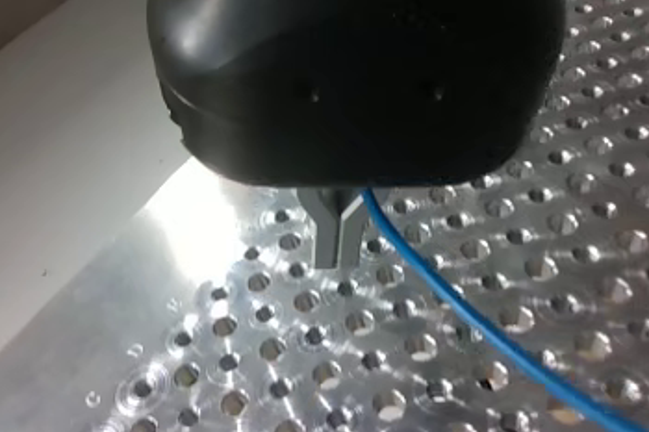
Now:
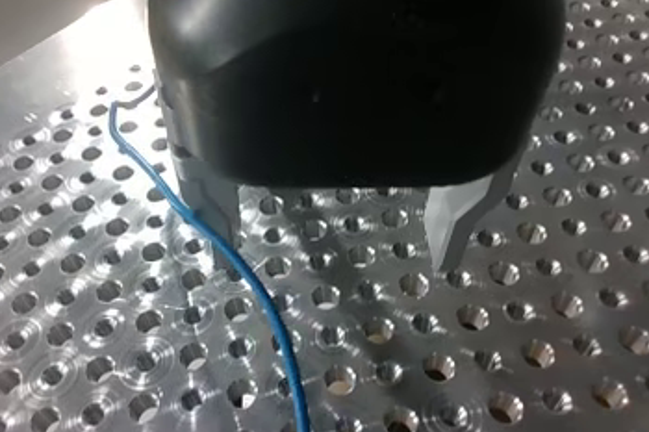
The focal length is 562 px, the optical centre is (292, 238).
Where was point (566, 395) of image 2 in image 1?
out of view
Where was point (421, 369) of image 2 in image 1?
out of view
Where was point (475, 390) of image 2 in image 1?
out of view
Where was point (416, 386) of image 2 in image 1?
out of view
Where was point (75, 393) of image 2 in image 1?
out of view
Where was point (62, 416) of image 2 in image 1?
out of view
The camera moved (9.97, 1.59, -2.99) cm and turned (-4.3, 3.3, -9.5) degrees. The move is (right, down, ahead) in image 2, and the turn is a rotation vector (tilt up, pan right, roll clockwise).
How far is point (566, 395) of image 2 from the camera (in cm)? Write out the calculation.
Same point in image 1: out of view, so can't triangulate
Depth by eye: about 15.4 cm
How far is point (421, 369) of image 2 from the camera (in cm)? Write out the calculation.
Same point in image 1: out of view, so can't triangulate
Depth by eye: about 16.2 cm
